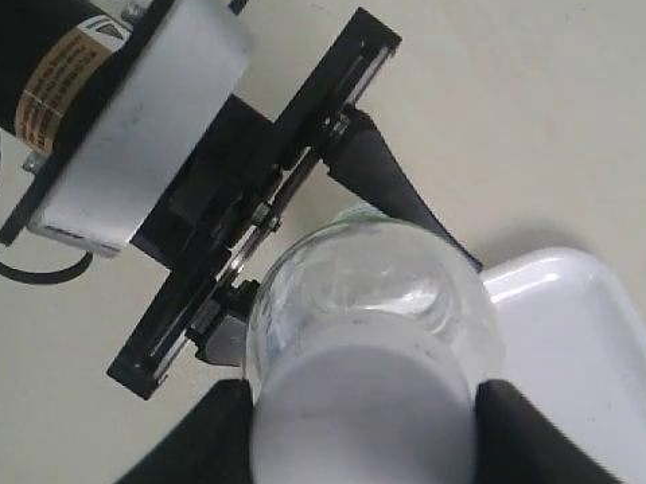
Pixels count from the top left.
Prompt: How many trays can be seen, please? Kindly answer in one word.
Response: One

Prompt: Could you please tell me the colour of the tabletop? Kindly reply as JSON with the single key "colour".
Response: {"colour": "beige"}

Prompt: Pixel 534,445 is how far from the camera? Reply in plain English.
Response: Pixel 534,445 sits about 88 millimeters away.

Prompt: how far between pixel 303,195 and the cap at 360,448
Reply in plain English.
Response: Approximately 285 millimeters.

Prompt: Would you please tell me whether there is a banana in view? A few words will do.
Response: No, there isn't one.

